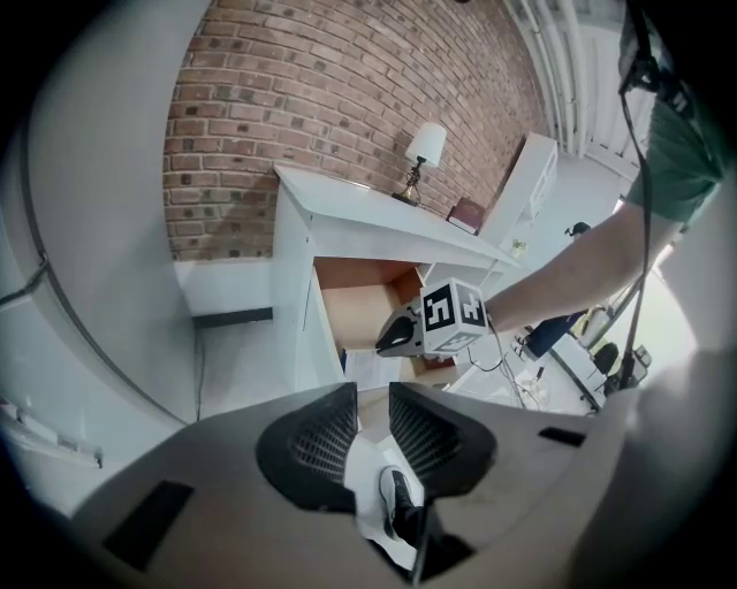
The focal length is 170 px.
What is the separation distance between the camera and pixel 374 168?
68.9 centimetres

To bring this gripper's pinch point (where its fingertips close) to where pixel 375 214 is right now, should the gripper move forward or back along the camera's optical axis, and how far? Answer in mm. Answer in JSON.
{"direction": "forward", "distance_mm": 108}

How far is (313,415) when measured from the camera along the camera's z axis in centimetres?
6.7

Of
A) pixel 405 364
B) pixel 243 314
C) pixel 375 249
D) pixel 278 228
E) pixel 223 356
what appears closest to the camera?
pixel 375 249

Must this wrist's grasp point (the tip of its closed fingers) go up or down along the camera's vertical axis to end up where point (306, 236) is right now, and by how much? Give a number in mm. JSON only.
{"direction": "up", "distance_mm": 137}

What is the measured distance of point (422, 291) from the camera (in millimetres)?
238

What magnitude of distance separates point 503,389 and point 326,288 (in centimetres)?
159.1

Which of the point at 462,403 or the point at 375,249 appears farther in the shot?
the point at 375,249

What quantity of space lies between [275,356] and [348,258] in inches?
27.06

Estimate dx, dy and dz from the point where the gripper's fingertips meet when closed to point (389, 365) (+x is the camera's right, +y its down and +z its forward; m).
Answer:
(0.035, 0.088, 0.225)

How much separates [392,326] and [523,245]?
1.726 metres

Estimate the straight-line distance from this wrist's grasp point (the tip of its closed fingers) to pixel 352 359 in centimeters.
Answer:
19.8

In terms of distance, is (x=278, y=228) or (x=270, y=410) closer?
(x=270, y=410)

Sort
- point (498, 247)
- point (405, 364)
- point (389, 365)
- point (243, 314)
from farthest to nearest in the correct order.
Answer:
point (498, 247), point (243, 314), point (405, 364), point (389, 365)

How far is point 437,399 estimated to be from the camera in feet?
0.246

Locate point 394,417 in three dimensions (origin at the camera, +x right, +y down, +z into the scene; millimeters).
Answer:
(17, 79, 98)

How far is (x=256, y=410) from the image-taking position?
64 millimetres

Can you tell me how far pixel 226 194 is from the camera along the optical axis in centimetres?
46.4

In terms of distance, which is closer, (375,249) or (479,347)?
(375,249)

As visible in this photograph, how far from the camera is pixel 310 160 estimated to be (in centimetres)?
54.4

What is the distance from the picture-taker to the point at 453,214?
0.814 m

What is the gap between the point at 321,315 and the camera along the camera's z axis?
0.259 metres

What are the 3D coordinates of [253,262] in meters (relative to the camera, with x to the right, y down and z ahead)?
(-0.492, -0.140, 0.657)

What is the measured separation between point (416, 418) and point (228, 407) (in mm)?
813

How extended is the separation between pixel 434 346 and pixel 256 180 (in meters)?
0.745

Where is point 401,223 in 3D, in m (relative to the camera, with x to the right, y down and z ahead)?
(0.046, -0.102, 0.232)

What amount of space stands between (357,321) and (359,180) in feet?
2.150
